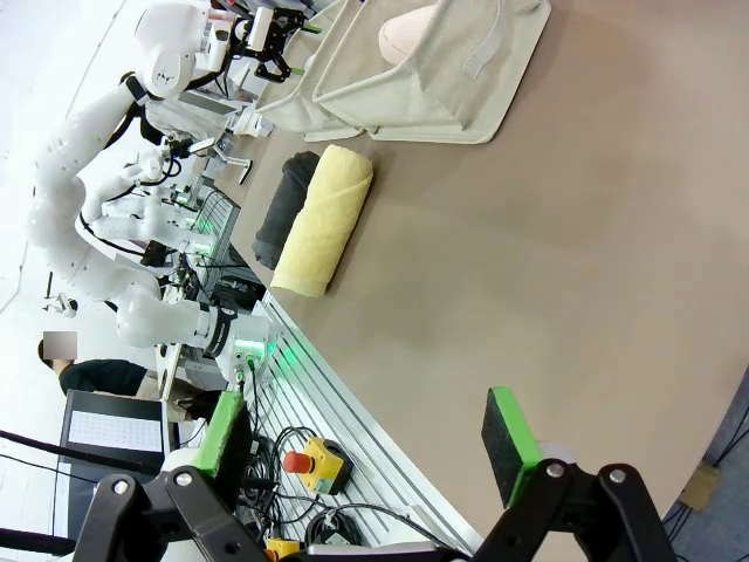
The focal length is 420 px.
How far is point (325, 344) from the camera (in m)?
0.573
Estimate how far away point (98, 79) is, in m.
3.830
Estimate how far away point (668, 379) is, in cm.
22.7
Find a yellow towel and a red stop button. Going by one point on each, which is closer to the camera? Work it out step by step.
Yellow towel: pixel (323, 219), depth ≈ 56.5 cm
Red stop button: pixel (307, 461), depth ≈ 65.8 cm
Compare the depths: 56.5 < 65.8
Closer: yellow towel
